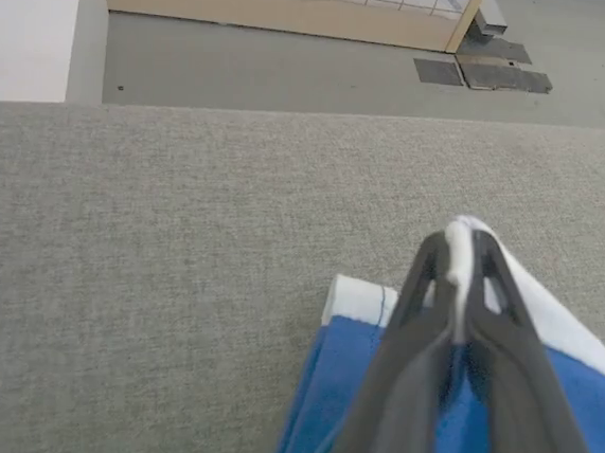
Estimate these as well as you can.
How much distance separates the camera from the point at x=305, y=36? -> approximately 0.729 meters
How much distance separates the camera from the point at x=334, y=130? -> approximately 0.208 meters
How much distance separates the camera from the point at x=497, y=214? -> approximately 0.195 meters
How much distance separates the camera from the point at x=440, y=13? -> approximately 0.699 meters
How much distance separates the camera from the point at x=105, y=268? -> approximately 0.161 meters
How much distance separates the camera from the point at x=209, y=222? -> approximately 0.174 meters
